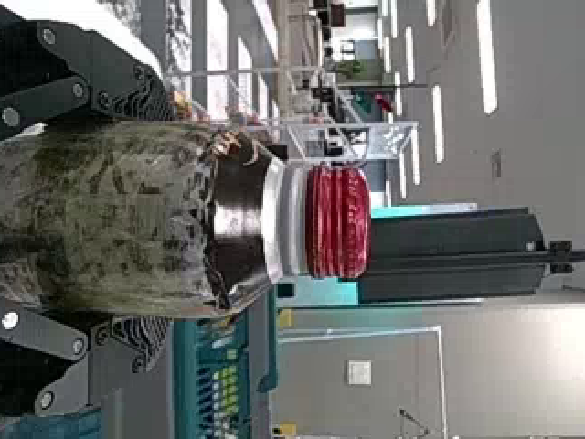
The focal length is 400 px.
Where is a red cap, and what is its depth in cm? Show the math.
Pixel: (337, 196)
Edges: (338, 169), (338, 277)
Span in pixels = 277 - 169 = 108 px
True span ≈ 3.8 cm
Distance = focal length × true span / span in pixels = 400 × 3.8 / 108 = 14.1 cm
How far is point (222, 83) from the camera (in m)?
3.791
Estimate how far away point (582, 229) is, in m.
2.699
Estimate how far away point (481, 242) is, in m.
1.473
